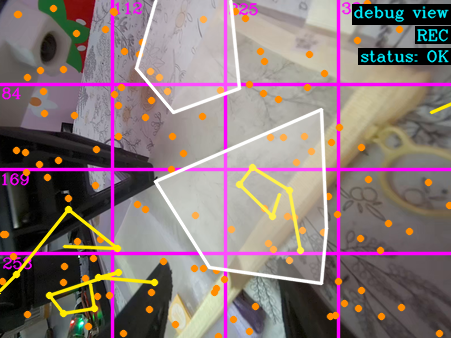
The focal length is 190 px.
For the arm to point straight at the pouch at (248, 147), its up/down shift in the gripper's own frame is 47 mm up.
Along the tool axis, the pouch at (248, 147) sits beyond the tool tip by 43 mm.
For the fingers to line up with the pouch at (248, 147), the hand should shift 14 mm right.
